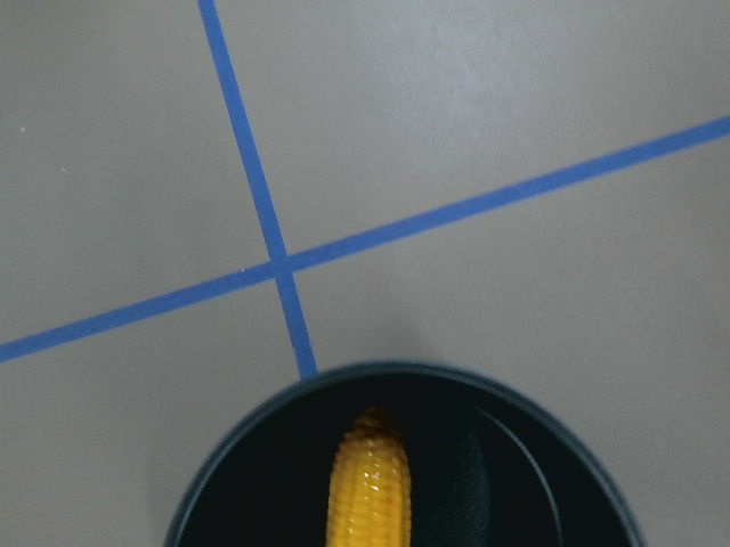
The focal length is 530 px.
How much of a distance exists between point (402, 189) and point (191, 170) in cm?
12.3

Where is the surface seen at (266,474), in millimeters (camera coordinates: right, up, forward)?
(-47, -96, 249)

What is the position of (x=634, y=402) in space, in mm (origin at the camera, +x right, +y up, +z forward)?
(134, -65, 262)

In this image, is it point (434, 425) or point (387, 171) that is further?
point (387, 171)

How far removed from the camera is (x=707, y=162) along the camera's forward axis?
28.0 cm

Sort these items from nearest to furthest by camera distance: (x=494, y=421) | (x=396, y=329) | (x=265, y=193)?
(x=494, y=421)
(x=396, y=329)
(x=265, y=193)

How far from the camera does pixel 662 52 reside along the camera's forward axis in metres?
0.29

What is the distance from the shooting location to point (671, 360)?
10.38 inches

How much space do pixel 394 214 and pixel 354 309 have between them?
0.06 m

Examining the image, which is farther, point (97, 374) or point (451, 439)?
point (97, 374)

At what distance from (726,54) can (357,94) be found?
0.21 meters

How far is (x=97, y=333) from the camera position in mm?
293

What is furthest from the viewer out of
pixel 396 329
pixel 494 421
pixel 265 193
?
pixel 265 193

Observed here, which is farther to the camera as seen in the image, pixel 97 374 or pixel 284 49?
pixel 284 49

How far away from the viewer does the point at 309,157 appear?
11.84 inches

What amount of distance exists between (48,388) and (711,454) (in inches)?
13.60

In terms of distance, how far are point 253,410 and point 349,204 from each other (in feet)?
0.40

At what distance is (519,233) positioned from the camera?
282 millimetres

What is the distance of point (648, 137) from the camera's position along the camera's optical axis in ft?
0.94

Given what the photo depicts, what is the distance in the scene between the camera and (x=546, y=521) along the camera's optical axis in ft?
0.81

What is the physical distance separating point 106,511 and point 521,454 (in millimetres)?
215

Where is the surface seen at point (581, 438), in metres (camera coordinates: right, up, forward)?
(0.107, -0.083, 0.261)

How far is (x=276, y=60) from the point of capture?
1.030 ft
